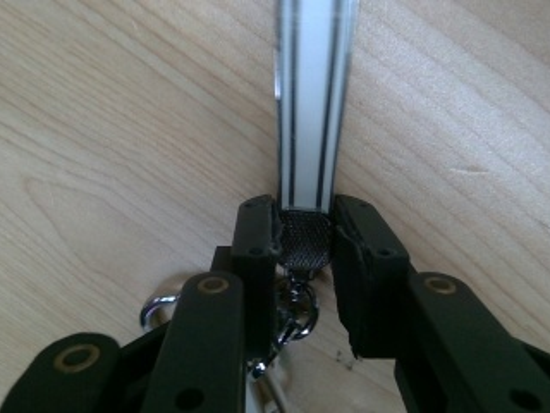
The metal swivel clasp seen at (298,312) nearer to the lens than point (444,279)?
Nope.
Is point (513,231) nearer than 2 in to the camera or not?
Nope.
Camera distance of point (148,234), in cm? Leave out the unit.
11.4
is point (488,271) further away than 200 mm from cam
Nope.
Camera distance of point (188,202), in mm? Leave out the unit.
111
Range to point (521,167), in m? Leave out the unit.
0.101
